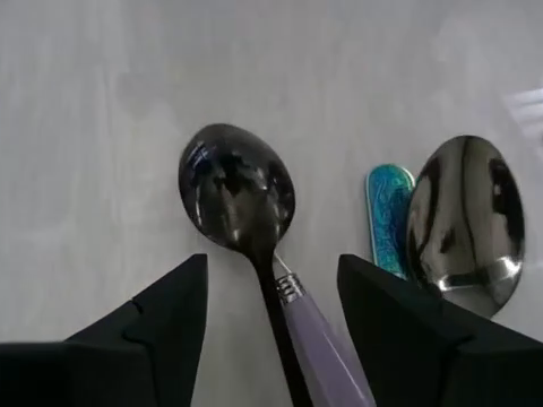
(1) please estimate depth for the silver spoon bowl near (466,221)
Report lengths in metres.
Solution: I'd say 0.135 metres.
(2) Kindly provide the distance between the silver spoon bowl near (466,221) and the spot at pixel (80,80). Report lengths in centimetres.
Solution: ~18.2 centimetres
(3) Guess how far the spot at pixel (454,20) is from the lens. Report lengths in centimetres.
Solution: Roughly 20.6 centimetres from the viewpoint.
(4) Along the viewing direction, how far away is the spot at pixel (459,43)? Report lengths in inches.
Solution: I'd say 7.9 inches.
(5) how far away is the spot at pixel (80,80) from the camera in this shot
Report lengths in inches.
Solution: Approximately 6.9 inches.
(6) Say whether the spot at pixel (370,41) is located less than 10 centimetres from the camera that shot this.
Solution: No
